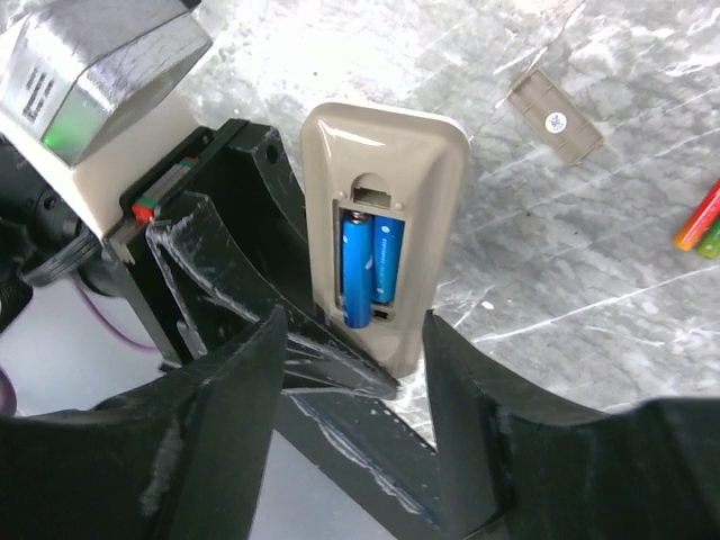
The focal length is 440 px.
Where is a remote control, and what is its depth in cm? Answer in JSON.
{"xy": [383, 169], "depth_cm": 12.4}
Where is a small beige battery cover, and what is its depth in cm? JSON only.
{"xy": [551, 118], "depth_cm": 25.3}
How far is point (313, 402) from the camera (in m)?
0.413
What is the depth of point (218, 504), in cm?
8.7
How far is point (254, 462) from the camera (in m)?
0.113
